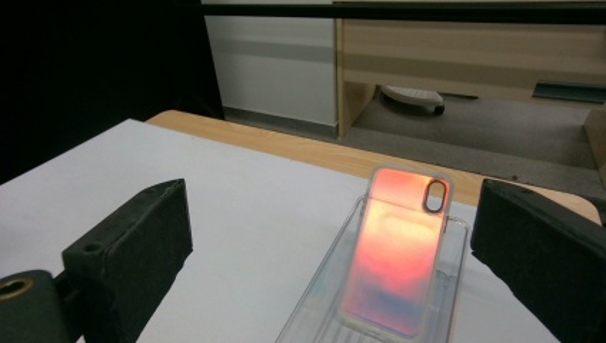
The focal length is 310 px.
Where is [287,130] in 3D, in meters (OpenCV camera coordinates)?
(-0.083, -0.233, 1.795)

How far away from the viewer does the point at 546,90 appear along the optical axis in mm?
1138

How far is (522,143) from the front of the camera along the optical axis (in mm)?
1534

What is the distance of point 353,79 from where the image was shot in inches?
58.54

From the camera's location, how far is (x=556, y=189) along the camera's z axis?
126.7cm

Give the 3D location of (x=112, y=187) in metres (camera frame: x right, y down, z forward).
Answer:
(-0.287, 0.026, 0.467)

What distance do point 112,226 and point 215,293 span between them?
272mm

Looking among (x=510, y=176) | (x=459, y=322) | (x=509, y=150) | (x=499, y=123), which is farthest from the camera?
(x=499, y=123)

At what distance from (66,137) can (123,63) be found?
0.39m

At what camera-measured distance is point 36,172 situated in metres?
0.52

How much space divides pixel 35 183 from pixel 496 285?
64.8 cm

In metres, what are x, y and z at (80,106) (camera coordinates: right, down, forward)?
(-0.866, -0.253, 1.203)

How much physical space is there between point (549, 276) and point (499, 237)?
0.01 metres

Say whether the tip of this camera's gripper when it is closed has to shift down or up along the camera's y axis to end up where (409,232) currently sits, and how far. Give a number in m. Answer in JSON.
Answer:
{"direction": "down", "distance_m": 0.047}

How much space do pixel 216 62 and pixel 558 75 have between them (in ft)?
5.16

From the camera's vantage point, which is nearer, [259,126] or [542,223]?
[542,223]

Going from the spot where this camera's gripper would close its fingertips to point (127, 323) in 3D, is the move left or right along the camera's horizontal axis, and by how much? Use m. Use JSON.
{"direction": "left", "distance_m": 0.045}

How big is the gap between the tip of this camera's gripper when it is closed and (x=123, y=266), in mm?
68

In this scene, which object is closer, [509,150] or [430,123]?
[509,150]

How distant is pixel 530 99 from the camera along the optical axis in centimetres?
117.8

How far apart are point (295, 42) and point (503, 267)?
1531mm

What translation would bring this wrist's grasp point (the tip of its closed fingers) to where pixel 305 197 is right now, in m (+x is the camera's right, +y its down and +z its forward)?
(-0.005, 0.029, 0.302)

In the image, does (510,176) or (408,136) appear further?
(408,136)

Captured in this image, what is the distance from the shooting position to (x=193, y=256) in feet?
1.15

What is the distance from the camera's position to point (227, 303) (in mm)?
300

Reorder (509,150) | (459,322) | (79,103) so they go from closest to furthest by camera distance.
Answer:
(459,322)
(79,103)
(509,150)

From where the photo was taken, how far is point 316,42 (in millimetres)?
1426
